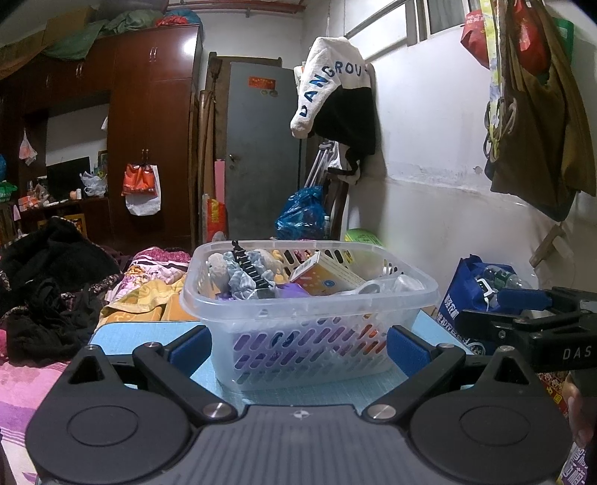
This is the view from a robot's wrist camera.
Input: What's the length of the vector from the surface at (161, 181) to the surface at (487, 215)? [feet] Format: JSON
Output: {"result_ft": 7.7}
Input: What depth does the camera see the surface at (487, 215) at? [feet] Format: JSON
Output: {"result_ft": 2.5}
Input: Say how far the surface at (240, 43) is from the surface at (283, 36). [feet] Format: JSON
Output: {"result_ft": 1.6}
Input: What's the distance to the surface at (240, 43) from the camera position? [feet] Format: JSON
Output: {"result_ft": 7.4}
